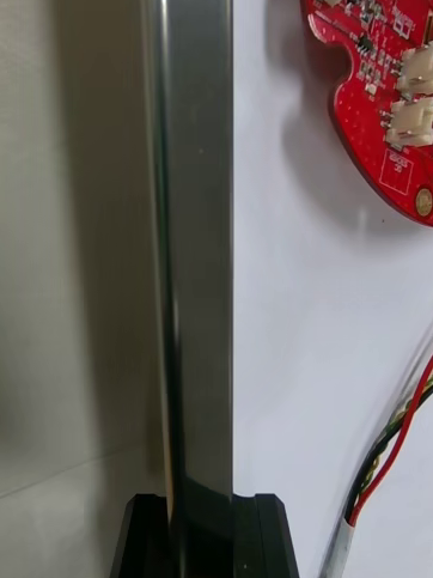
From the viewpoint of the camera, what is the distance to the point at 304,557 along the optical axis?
157mm

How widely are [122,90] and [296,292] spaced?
2.50 inches

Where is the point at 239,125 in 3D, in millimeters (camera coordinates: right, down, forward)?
(5, -34, 97)

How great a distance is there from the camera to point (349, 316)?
13.3 centimetres

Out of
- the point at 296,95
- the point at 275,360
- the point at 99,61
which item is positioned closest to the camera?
the point at 99,61

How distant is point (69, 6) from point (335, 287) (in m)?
0.088

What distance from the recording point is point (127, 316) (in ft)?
0.317

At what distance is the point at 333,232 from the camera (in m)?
0.120

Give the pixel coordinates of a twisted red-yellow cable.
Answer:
(415,403)

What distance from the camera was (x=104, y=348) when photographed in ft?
0.315

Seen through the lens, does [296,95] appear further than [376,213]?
No

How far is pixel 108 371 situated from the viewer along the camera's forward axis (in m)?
0.098

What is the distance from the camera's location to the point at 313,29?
93mm

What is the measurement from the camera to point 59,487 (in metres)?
0.100

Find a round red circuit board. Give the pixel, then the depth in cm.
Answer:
[409, 75], 10.8 cm

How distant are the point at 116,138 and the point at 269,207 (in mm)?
39

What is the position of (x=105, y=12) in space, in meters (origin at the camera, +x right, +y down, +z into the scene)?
(-0.019, -0.046, 0.077)

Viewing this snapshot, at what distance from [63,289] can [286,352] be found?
62 mm
